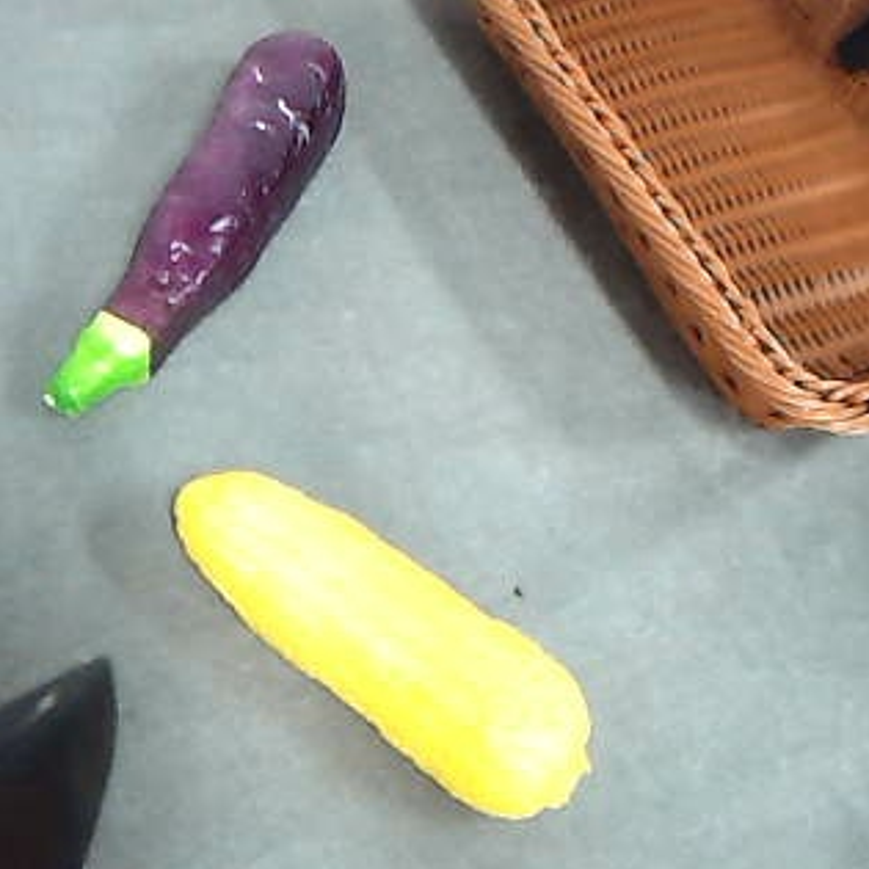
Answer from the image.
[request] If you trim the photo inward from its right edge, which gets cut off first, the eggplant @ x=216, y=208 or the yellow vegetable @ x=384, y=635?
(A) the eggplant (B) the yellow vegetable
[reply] B
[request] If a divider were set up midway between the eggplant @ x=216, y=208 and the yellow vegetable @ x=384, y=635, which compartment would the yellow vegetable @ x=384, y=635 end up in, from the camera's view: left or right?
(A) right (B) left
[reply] A
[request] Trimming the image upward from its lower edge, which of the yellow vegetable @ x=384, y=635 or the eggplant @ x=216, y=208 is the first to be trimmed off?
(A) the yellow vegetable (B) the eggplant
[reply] A
